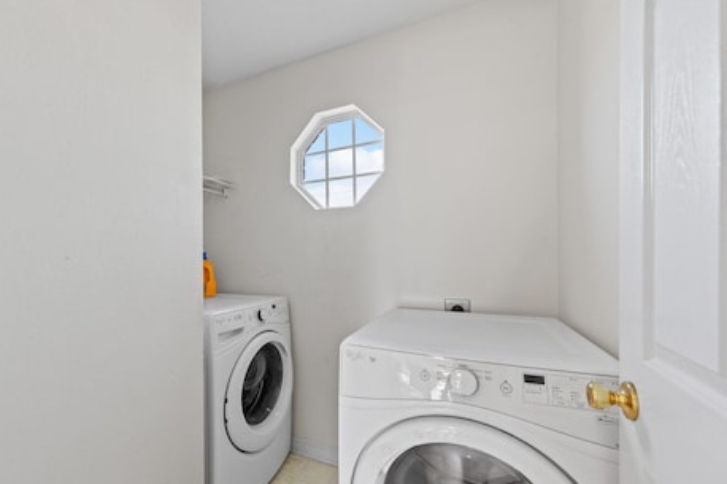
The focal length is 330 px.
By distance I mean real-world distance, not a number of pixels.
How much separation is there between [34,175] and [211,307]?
91 centimetres

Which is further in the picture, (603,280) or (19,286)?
(603,280)

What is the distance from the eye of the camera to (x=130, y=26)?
99 centimetres

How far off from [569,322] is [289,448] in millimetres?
1598

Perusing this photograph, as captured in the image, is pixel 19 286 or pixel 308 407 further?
pixel 308 407

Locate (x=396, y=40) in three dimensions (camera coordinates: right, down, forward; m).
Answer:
(0.13, -1.06, 1.89)

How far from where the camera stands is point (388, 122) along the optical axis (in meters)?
1.88

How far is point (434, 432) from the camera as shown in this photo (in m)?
0.85

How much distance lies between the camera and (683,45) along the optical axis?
21.7 inches

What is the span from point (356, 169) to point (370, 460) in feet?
4.96

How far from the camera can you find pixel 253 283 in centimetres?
204

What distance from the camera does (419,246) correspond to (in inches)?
70.2

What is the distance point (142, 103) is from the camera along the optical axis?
3.34 feet

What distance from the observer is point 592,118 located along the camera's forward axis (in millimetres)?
1264

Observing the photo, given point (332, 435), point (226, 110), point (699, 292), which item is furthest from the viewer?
point (226, 110)

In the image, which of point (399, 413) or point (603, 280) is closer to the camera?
point (399, 413)

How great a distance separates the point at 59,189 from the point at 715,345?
127cm

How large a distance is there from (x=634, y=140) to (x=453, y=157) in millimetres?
1113

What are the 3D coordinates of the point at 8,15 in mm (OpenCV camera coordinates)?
(-846, -539, 682)

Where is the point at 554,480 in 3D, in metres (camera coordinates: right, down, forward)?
(0.40, 0.52, 0.77)

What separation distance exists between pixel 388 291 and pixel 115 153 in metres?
1.36

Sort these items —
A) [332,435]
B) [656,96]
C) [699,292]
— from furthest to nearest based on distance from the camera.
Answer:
[332,435] > [656,96] > [699,292]

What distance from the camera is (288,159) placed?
79.8 inches
